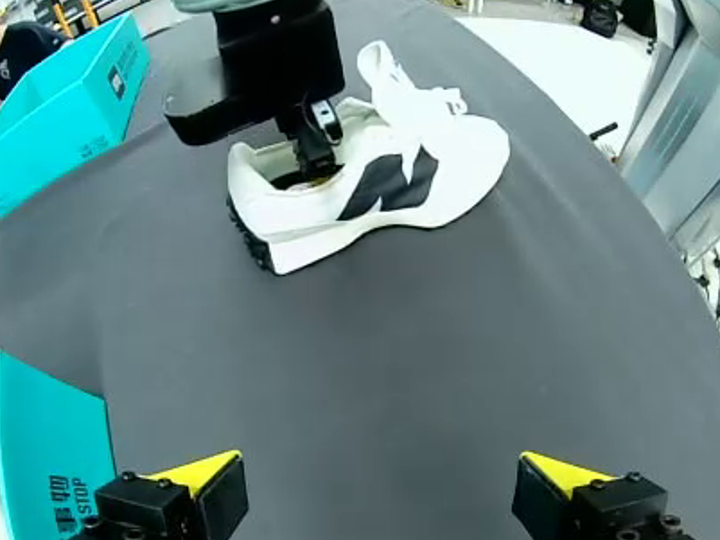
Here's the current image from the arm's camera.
Tell me the distance from the viewpoint to the shoe at pixel (386, 182).
a: 18.0 centimeters
b: 96.1 centimeters
c: 55.0 centimeters
d: 31.4 centimeters
d
What's the 3D distance the spot at pixel (388, 244) to the shoe at pixel (386, 182)?
a: 6.9 centimeters
b: 29.3 centimeters
c: 14.3 centimeters
a
If you stretched a string from the spot at pixel (510, 131) straight to the spot at pixel (419, 309), how long would it be?
a: 16.0 centimeters
b: 29.3 centimeters
b
Quick one: the spot at pixel (510, 131) nearer the lens than the spot at pixel (388, 244)?
a: No
b: Yes
a
If I'm looking through this camera, how far away is the spot at pixel (419, 309)?
a: 32.6 centimeters
b: 21.7 centimeters
c: 9.6 centimeters
d: 14.4 centimeters
a
